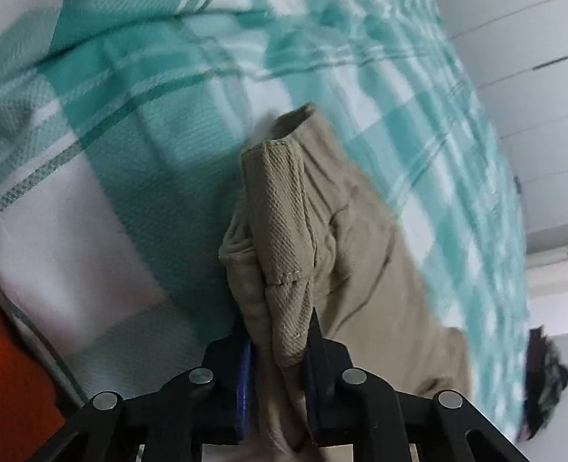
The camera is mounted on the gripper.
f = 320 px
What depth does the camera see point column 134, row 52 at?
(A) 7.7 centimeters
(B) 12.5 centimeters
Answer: (B) 12.5 centimeters
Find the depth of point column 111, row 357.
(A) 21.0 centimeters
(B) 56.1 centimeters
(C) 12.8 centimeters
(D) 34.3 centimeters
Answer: (C) 12.8 centimeters
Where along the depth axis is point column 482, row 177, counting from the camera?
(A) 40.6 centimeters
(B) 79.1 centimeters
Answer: (B) 79.1 centimeters
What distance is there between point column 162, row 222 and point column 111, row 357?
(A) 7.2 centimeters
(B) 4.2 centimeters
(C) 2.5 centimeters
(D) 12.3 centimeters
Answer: (A) 7.2 centimeters
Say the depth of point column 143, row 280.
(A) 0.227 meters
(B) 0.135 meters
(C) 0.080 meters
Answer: (B) 0.135 meters
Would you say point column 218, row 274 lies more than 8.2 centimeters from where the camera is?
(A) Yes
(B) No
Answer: (A) Yes
